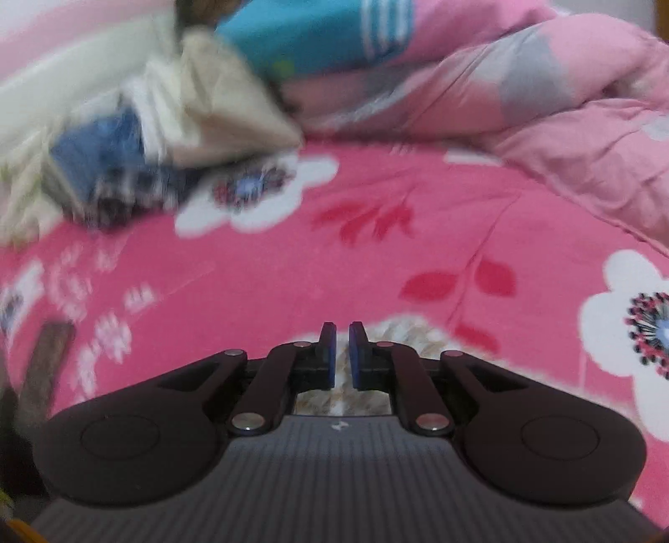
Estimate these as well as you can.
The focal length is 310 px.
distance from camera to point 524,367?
0.210 metres
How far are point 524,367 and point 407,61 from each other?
0.457 metres
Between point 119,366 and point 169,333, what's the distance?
0.066 metres
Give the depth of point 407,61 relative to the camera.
0.422 metres
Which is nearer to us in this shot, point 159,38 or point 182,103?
point 182,103
